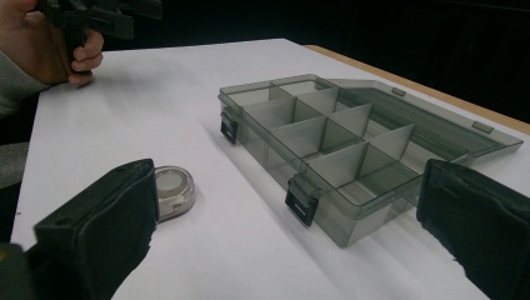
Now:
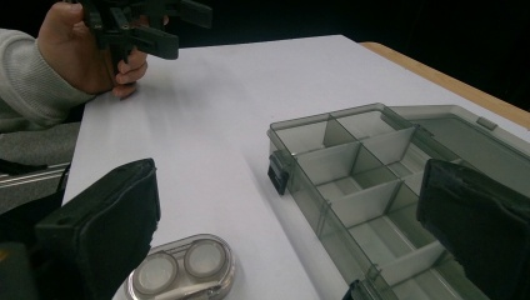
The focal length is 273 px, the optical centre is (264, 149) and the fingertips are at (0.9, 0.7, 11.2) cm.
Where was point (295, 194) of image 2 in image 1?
[246, 144]
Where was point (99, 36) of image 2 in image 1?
[56, 15]
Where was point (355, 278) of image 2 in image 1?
[291, 177]
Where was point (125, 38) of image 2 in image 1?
[82, 17]
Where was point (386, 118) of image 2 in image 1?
[319, 86]
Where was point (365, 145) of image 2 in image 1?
[299, 98]
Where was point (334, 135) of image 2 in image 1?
[276, 96]
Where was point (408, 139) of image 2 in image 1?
[335, 98]
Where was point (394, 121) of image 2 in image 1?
[324, 87]
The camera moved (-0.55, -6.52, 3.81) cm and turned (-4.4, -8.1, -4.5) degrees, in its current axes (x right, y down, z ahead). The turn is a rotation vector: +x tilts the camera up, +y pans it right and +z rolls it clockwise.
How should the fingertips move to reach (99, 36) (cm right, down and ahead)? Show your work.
Match in image 1: (56, 15)
Lens distortion: small
Without the rotation = (56, 15) rotated by (4.4, 8.1, 4.5) degrees = (115, -13)
Shift in y = -13 - 36 = -49 px
Pixels from centre = -13 - 149 = -162 px
Depth = (focal length · move down - pixels from centre · move ahead) / shift = (273 · (-6.52) - (-162) · 3.81) / (-49) = (-1779.96 - (-617.22)) / (-49) = -1162.74 / (-49) = 23.7 cm
Right of the camera ≈ -14.5 cm
Down from the camera ≈ -9.9 cm
From the fingertips = (right, down, depth) - fingertips = (-14.5, -9.9, 23.7) - (0.9, 0.7, 11.2) = (-15.4, -10.6, 12.5) cm
Would the fingertips close on that exact spot? no
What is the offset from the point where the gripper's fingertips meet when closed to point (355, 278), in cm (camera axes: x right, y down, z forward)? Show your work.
Match in image 1: (291, 177)
Lens distortion: small
Without the rotation = (291, 177) rotated by (4.4, 8.1, 4.5) degrees = (329, 160)
Shift in y = 160 - 278 = -118 px
Pixels from centre = 160 - 149 = 11 px
Depth = (focal length · move down - pixels from centre · move ahead) / shift = (273 · (-6.52) - 11 · 3.81) / (-118) = (-1779.96 - 41.91) / (-118) = -1821.87 / (-118) = 15.4 cm
Right of the camera = (x - centre x) · depth / focal length = (355 - 264) · 15.4 / 273 = 5.1 cm
Down from the camera = (y - centre y) · depth / focal length = (278 - 149) · 15.4 / 273 = 7.3 cm
From the fingertips = (right, down, depth) - fingertips = (5.1, 7.3, 15.4) - (0.9, 0.7, 11.2) = (4.2, 6.6, 4.2) cm
Would the fingertips close on that exact spot? no
